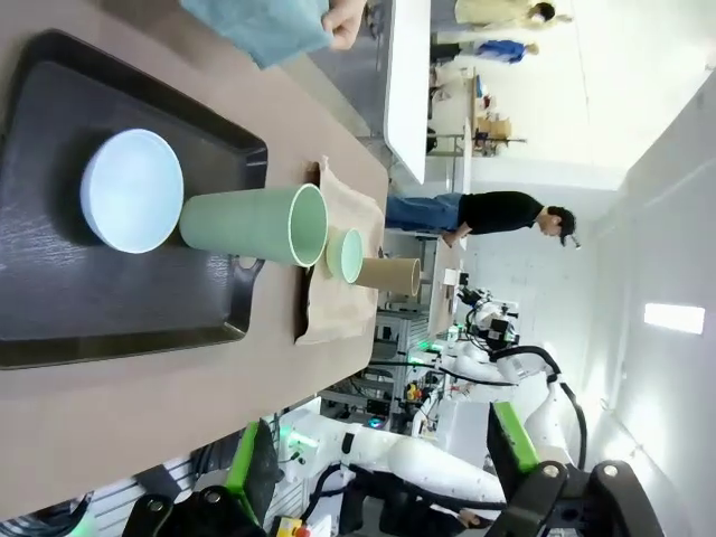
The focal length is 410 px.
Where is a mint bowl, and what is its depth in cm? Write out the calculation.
Location: (345, 255)
Edge pixels: (344, 231), (344, 281)
Span in the image = 281 - 231 = 50 px
True span ~ 10.5 cm
Distance = focal length * true span / span in the image = 410 * 10.5 / 50 = 86.1 cm
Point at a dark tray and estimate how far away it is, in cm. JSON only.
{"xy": [45, 302], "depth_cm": 30.1}
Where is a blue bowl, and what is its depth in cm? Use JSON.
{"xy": [132, 190], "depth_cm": 35.4}
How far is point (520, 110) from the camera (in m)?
3.924
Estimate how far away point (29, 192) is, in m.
0.270
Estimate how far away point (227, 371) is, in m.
0.656
